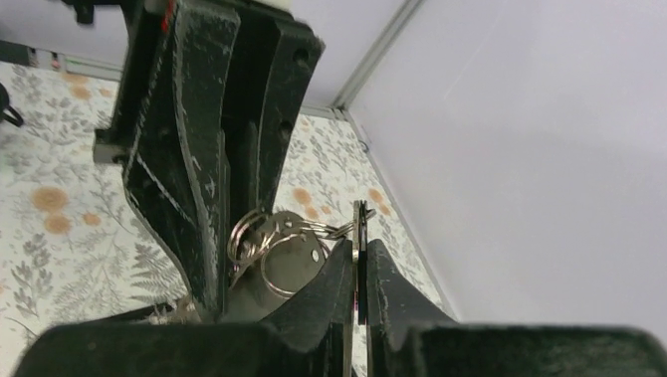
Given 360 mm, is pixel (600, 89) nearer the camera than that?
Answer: No.
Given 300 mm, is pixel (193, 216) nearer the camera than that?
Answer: Yes.
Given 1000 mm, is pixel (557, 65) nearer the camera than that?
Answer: Yes.
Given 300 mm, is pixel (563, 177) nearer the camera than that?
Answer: No.
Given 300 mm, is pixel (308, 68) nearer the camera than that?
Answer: Yes.
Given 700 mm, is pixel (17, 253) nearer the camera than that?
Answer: Yes.
